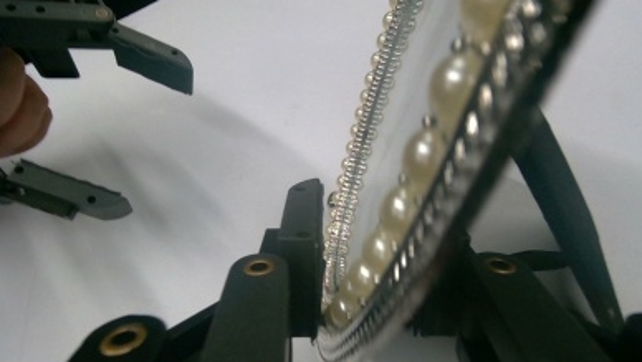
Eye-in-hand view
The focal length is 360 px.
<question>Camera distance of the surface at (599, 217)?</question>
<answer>It's roughly 15.6 centimeters from the lens.</answer>
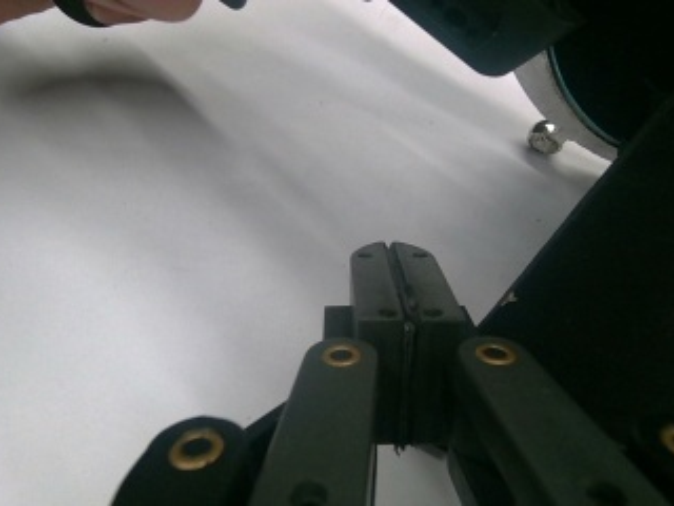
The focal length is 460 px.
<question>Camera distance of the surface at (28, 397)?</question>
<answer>It's roughly 10.8 centimeters from the lens.</answer>
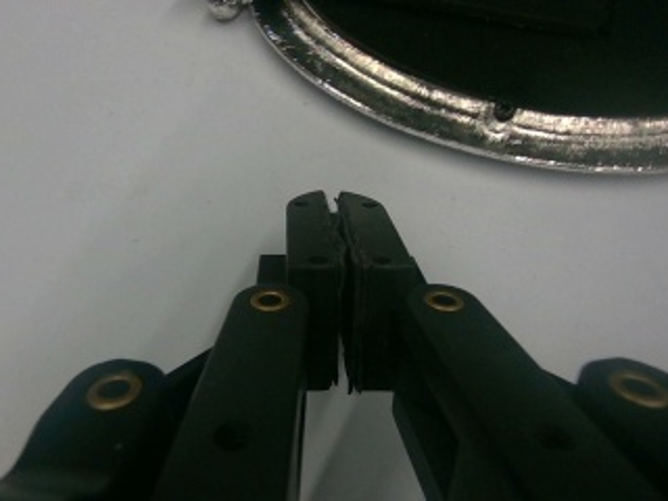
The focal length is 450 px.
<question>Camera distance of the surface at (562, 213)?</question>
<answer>It's roughly 12.5 centimeters from the lens.</answer>
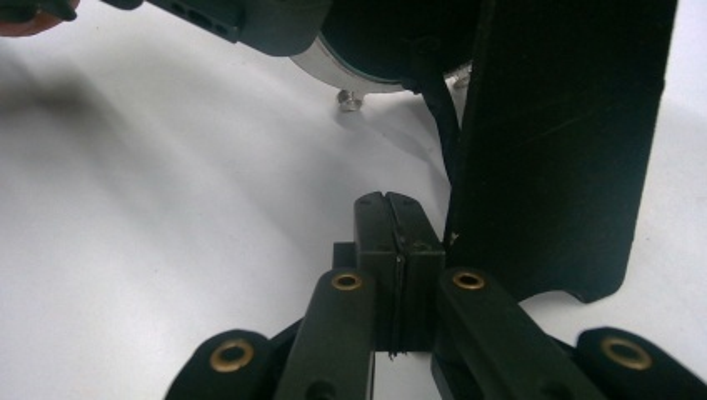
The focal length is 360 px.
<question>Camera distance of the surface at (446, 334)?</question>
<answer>It's roughly 6.8 centimeters from the lens.</answer>
